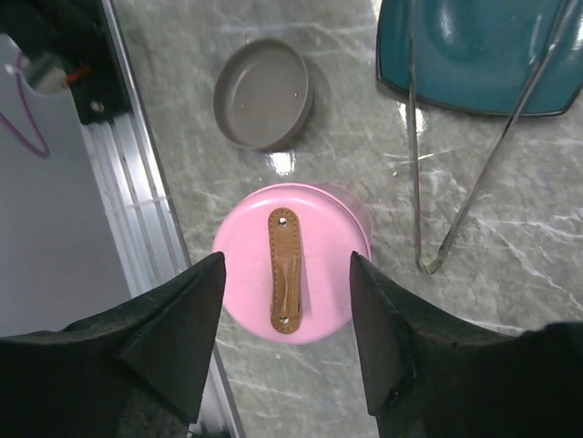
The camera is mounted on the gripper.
Could you tell me the width of the tan leather strap near (x=282, y=223) in centimeters? 1.7
how big is the tan leather strap near (x=282, y=223) lengthwise
I need it in centimeters. 8.1
How far does the tan leather strap near (x=282, y=223) lie from the point of view of this shot in centimeters? 22.7
What's the distance between the tan leather strap near (x=282, y=223) and the pink lid near (x=332, y=233) in centimeters? 3.2
